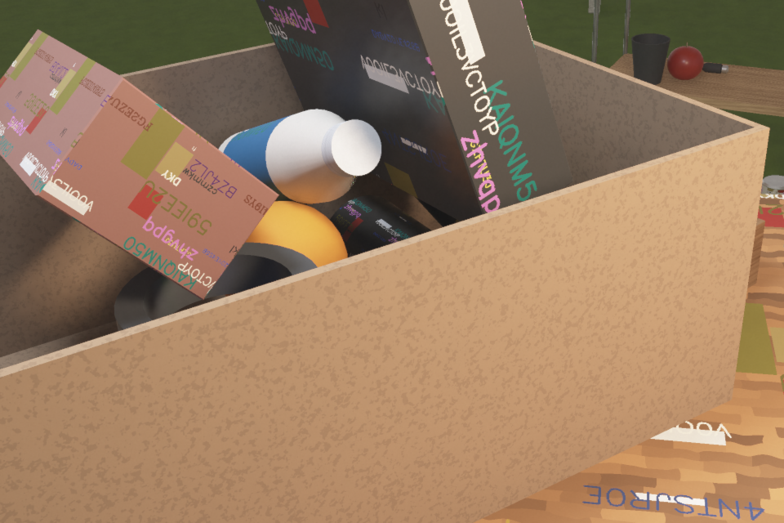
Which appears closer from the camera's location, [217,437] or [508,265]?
[217,437]

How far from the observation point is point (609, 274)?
0.504 metres

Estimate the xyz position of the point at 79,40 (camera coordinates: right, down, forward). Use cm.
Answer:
(-114.0, -80.7, 376.2)

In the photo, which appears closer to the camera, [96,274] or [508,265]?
[508,265]

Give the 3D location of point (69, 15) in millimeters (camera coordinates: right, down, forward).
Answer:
(-1280, -975, 4082)

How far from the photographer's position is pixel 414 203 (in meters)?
0.804

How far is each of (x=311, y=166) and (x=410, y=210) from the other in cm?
24.3

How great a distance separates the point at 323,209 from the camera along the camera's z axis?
2.499 ft

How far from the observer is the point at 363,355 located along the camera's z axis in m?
0.441

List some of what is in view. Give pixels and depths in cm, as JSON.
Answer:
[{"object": "box", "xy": [125, 165], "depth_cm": 46.5}]

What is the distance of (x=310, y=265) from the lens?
21.09 inches

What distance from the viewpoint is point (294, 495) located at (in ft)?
1.486

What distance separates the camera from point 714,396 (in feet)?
1.949

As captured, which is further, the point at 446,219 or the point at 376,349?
the point at 446,219

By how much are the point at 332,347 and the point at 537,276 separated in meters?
0.108

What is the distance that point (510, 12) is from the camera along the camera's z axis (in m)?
0.504

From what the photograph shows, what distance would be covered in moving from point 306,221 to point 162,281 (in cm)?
9.2

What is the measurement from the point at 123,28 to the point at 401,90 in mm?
3581
